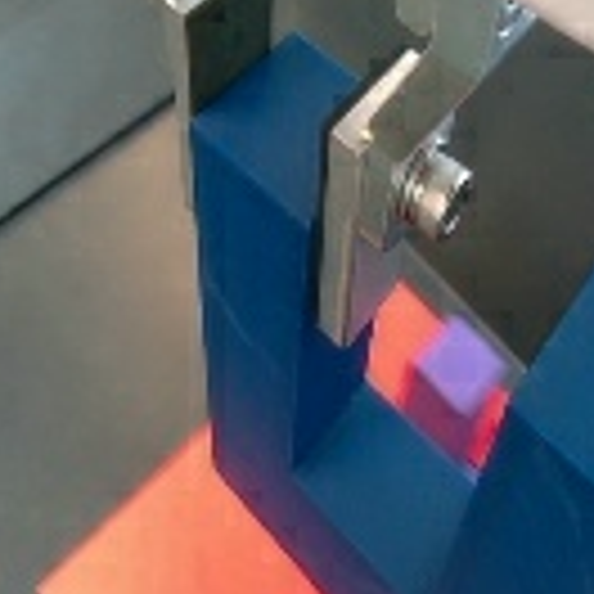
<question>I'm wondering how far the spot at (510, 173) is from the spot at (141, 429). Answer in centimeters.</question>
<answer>24.4 cm</answer>
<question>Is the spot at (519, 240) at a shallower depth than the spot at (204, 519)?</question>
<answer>no</answer>
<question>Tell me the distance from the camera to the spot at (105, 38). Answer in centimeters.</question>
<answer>51.6 cm</answer>
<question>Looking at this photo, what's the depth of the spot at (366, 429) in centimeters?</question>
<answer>18.4 cm</answer>
